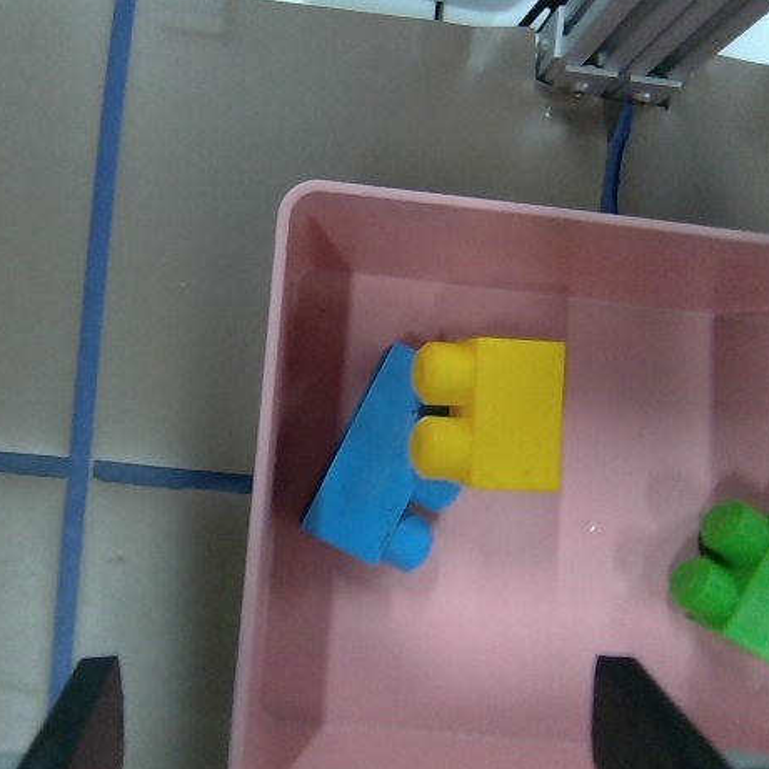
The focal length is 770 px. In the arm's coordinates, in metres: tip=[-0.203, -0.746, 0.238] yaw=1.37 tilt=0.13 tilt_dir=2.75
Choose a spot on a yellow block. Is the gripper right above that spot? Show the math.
Yellow block: pixel (501, 386)
Where the gripper would land: (321, 524)
Offset right in the image ≈ 0.072 m
Offset up in the image ≈ 0.062 m
Image right, in the arm's axes = (cos(yaw), sin(yaw)) = (cos(1.37), sin(1.37)) = (0.199, 0.980)
Image up, in the arm's axes = (-sin(yaw), cos(yaw)) = (-0.980, 0.199)
Move = offset right × image right + offset up × image up = 0.072 × (0.199, 0.980) + 0.062 × (-0.980, 0.199) = (-0.046, 0.083) m
Goal = tip + move = (-0.203, -0.746) + (-0.046, 0.083) = (-0.249, -0.663) m
Distance to move = √((-0.046)² + 0.083²) = 0.095 m
Lined up (within 0.02 m)? 0.095 ≥ 0.02, so no
